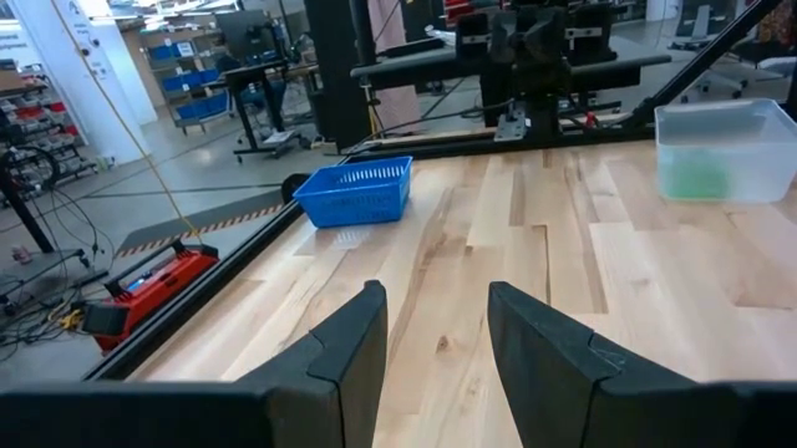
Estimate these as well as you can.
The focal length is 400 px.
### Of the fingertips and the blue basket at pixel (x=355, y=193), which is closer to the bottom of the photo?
The fingertips are closer to the bottom edge than the blue basket at pixel (x=355, y=193).

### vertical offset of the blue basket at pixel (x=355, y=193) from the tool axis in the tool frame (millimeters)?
Move 81 millimeters down.

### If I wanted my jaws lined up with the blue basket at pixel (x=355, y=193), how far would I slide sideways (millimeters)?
Maybe 72 millimeters to the left.

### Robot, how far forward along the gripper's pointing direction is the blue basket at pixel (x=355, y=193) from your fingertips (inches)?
16.1 inches ahead.

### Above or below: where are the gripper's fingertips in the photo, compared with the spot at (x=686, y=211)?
In the photo, the gripper's fingertips are below the spot at (x=686, y=211).

